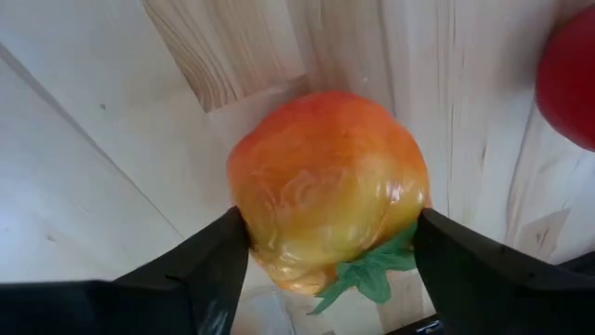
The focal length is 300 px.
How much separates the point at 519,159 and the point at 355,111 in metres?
0.140

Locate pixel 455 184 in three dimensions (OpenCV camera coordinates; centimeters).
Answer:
(9.2, 0.9, 17.8)

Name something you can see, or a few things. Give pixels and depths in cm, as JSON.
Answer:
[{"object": "orange tomato", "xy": [324, 190], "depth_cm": 8.7}]

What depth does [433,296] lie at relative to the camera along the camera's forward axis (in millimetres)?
88

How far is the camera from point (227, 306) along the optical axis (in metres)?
0.081

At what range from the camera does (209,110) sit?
0.117 m

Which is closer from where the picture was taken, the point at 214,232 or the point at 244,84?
the point at 214,232

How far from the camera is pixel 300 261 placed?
0.090 m

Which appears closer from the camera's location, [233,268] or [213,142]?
[233,268]

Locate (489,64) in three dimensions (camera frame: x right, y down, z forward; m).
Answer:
(0.085, -0.048, 0.135)

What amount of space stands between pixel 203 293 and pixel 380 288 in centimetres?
5.9

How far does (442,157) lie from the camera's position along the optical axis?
0.163m

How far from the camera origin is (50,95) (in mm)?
102

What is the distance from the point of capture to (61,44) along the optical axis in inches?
3.70

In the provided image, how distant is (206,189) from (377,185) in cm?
8.4

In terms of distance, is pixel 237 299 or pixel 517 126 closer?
pixel 237 299

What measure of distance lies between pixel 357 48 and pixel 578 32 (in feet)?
0.305

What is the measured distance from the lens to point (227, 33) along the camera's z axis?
0.103 meters
